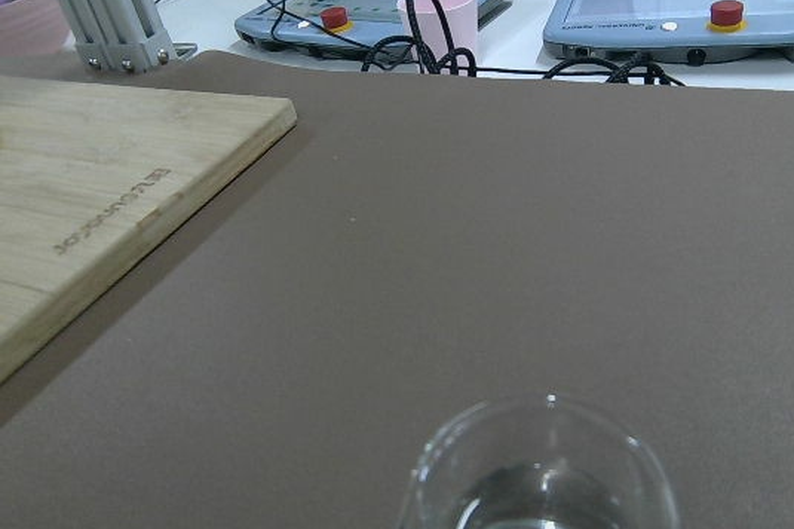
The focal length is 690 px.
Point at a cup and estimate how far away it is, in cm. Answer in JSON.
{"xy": [526, 474], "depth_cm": 16.3}
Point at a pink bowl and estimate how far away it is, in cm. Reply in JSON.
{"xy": [34, 28], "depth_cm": 81.4}
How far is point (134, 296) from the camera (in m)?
0.30
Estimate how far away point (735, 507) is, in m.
0.19
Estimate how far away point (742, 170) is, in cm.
32.2
